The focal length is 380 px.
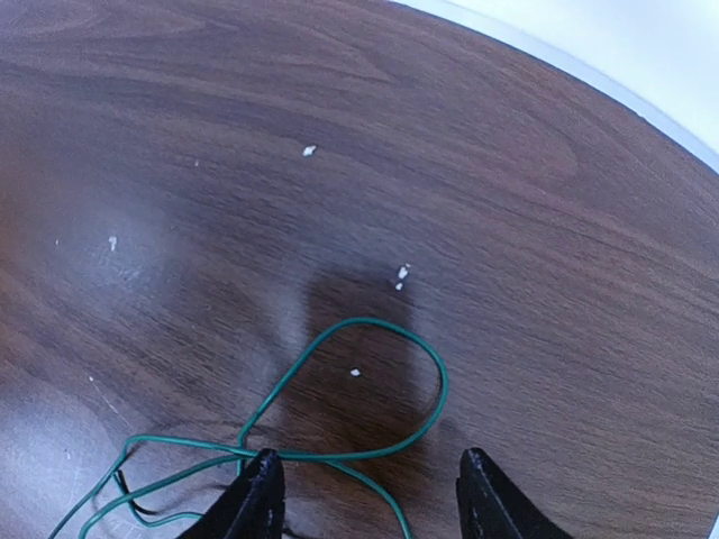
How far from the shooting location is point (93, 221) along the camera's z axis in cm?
13.0

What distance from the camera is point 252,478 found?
0.246 ft

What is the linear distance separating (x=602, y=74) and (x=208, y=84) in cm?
20.3

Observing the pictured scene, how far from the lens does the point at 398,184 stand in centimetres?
13.9

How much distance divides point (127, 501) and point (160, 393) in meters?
0.050

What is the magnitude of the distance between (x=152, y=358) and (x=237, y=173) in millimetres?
76

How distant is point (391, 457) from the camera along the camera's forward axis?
0.119 meters

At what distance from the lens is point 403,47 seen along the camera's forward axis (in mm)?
154

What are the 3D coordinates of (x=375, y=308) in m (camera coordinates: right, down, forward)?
(0.004, 0.014, 0.129)

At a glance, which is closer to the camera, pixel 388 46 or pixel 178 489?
pixel 178 489

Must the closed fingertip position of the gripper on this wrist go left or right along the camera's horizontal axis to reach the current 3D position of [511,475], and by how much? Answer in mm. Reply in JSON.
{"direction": "right", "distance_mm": 52}

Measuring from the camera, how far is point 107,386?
0.385 feet

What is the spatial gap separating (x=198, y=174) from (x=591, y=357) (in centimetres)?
17.0

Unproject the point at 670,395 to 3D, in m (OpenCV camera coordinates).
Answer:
(0.138, 0.058, 0.127)

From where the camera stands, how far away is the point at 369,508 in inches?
4.51

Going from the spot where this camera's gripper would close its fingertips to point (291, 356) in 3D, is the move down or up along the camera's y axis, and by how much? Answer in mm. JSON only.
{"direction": "up", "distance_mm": 24}

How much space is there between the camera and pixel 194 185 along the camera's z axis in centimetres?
13.5

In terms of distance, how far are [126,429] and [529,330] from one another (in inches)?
6.12

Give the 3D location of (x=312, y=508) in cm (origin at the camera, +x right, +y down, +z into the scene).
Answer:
(-1.8, 8.4, 11.4)

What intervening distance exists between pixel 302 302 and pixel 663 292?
0.158 meters

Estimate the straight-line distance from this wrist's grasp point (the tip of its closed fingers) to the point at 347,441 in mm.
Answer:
29

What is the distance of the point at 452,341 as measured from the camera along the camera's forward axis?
0.421 ft

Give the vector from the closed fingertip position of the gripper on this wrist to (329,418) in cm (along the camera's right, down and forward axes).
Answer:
(-1.4, -0.4, 2.9)

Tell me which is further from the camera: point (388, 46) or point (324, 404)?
point (388, 46)
